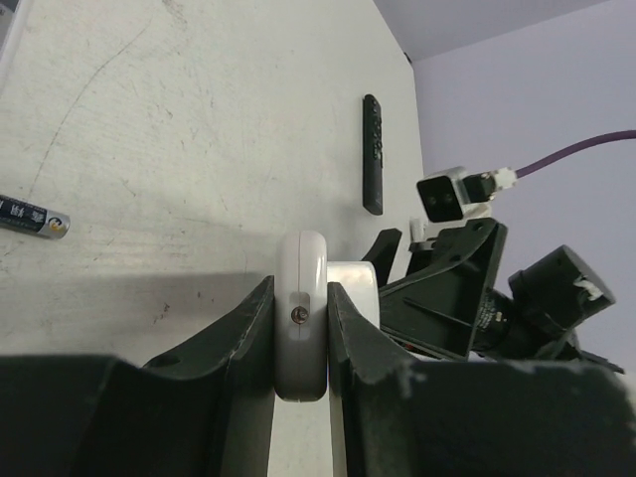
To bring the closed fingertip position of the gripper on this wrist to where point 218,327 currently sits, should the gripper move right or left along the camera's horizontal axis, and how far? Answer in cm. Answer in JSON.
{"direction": "left", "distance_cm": 1.9}

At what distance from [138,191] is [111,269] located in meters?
0.041

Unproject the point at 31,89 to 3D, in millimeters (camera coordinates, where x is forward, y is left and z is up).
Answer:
(153, 113, 61)

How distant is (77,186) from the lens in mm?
165

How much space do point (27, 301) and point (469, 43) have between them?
85.5 centimetres

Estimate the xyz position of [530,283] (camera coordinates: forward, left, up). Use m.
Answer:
(0.303, -0.167, -0.032)

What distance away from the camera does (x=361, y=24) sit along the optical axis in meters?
0.530

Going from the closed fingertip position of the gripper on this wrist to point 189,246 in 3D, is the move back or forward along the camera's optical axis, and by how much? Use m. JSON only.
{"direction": "forward", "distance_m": 0.068}

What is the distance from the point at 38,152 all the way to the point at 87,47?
0.193 feet

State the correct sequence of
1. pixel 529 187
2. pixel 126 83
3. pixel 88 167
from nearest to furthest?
pixel 88 167 → pixel 126 83 → pixel 529 187

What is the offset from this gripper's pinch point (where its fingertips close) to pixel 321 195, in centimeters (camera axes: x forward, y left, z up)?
(21.7, -1.0, 6.2)

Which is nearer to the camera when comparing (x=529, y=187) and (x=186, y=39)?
(x=186, y=39)

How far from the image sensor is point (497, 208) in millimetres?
725

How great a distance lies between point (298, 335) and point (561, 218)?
709mm

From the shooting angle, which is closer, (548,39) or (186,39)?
(186,39)

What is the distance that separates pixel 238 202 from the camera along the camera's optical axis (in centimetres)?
25.9

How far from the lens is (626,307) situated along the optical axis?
61.7 centimetres

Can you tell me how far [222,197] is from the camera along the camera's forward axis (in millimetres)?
245

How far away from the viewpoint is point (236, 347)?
8.3 cm

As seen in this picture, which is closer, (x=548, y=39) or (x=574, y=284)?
(x=574, y=284)

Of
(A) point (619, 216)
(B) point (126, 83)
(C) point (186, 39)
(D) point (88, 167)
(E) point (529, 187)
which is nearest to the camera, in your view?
(D) point (88, 167)

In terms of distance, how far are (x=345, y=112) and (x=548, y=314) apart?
28.8 cm

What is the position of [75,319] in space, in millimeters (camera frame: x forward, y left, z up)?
(158, 99, -31)

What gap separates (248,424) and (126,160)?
5.78 inches

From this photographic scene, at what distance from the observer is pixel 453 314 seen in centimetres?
24.7

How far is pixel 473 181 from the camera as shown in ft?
1.039

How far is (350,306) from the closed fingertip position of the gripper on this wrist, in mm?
40
